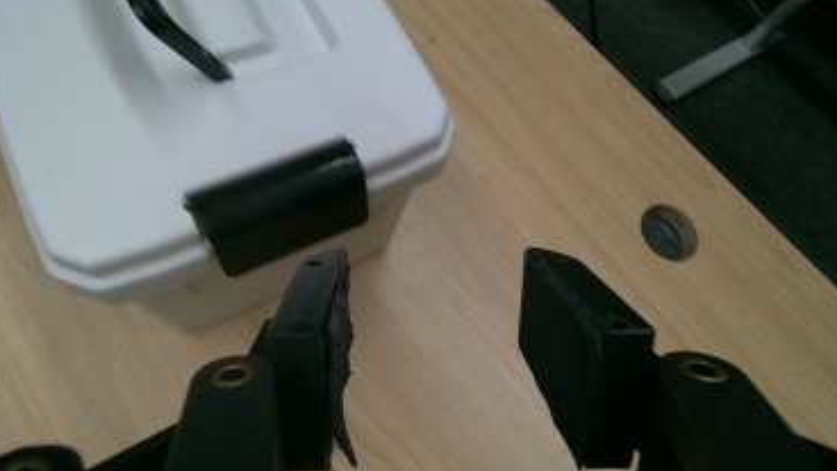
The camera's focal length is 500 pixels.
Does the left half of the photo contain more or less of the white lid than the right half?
more
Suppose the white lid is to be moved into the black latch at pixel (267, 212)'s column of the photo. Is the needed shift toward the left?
no
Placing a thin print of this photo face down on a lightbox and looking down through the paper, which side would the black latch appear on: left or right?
right
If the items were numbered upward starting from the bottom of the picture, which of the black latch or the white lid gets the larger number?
the white lid
